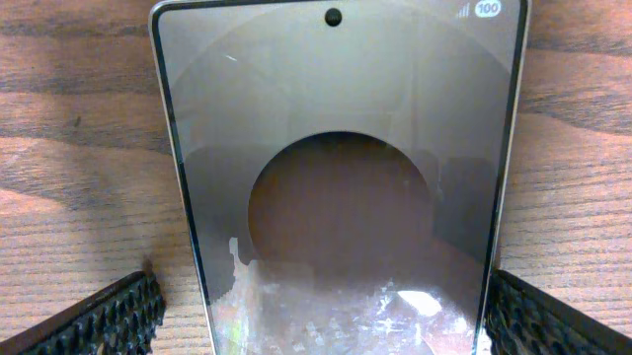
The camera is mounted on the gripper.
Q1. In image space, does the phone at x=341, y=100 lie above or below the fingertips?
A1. above

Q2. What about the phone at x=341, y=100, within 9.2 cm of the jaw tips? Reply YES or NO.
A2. YES

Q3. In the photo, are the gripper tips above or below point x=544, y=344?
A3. above

